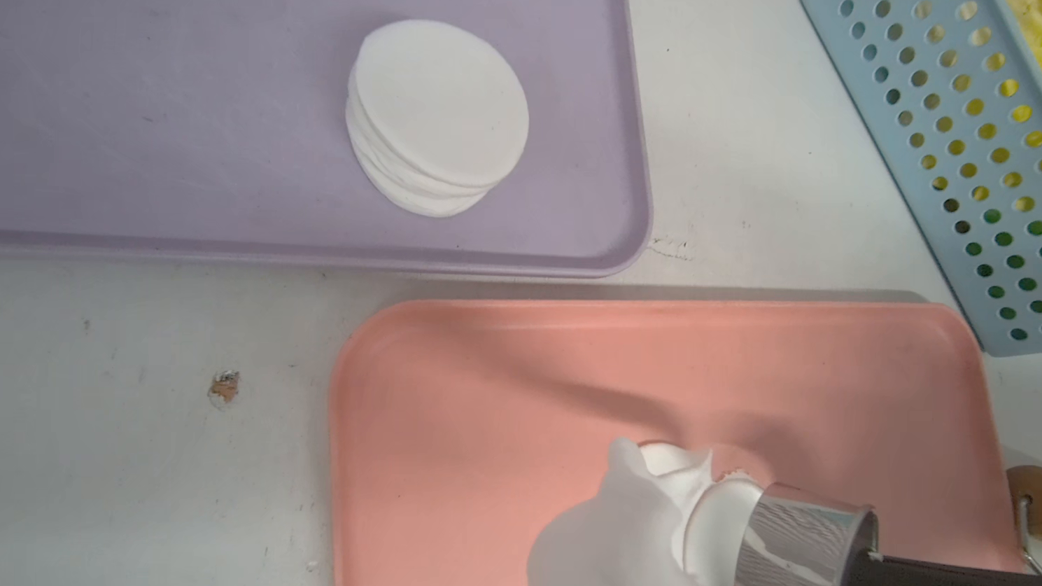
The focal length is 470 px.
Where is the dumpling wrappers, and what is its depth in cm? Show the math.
Pixel: (437, 113)
Edges: (347, 84), (521, 155)
Size in the image = sqrt((521 - 347)**2 + (155 - 84)**2) = 188 px
Real size ~ 7.1 cm
Distance from the camera = focal length * real size / size in the image = 470 * 7.1 / 188 = 17.8 cm
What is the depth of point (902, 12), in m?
0.29
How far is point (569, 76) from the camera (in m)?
0.25
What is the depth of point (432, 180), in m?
0.18
